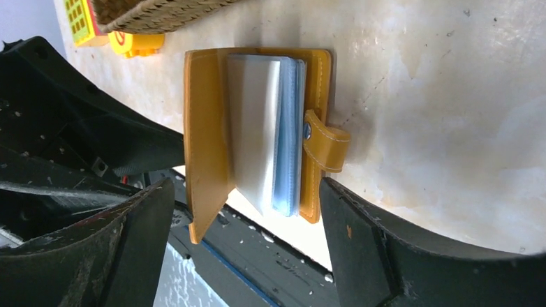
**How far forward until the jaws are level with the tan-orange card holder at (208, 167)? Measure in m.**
It's 0.025 meters.

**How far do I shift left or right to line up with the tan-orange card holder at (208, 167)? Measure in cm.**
2.4 centimeters to the left, roughly.

